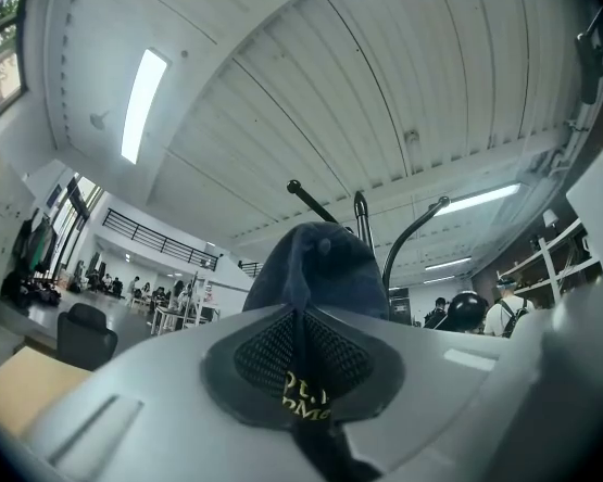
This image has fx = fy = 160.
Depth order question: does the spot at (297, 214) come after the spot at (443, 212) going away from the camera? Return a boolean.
True

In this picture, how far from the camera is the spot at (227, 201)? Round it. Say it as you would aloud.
Two hundred twenty-two centimetres

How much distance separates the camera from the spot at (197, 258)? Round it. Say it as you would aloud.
Six hundred forty-four centimetres

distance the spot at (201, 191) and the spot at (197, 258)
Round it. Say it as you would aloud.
Five hundred sixty-two centimetres

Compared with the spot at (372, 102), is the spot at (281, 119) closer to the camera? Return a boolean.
False

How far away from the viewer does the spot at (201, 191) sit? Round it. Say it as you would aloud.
Two hundred two centimetres

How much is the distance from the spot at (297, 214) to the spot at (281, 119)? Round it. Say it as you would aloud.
One hundred forty-five centimetres

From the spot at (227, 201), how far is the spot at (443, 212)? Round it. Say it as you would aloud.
Two hundred eighty-one centimetres

